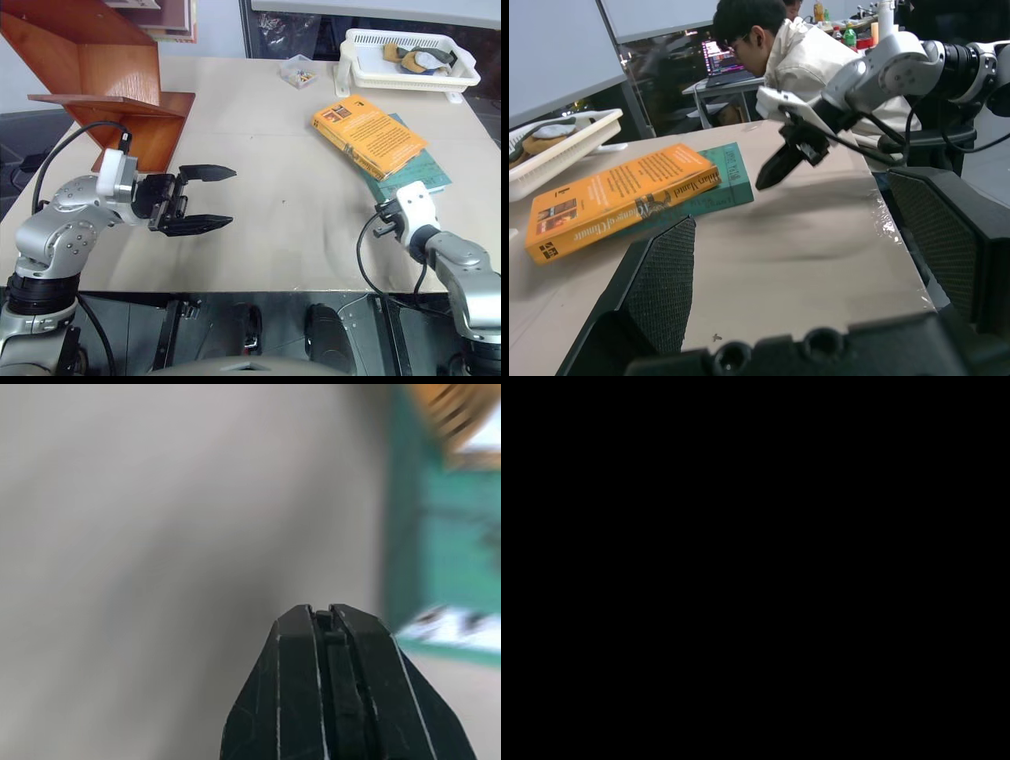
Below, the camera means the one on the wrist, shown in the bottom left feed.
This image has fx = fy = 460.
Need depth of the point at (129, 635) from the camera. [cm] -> ~12.8 cm
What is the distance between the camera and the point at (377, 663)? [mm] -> ~68 mm
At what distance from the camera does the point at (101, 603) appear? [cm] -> ~13.2 cm
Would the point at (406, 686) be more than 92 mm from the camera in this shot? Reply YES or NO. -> NO
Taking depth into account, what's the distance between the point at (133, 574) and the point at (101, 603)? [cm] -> ~1.3 cm
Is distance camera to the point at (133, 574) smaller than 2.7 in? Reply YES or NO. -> NO
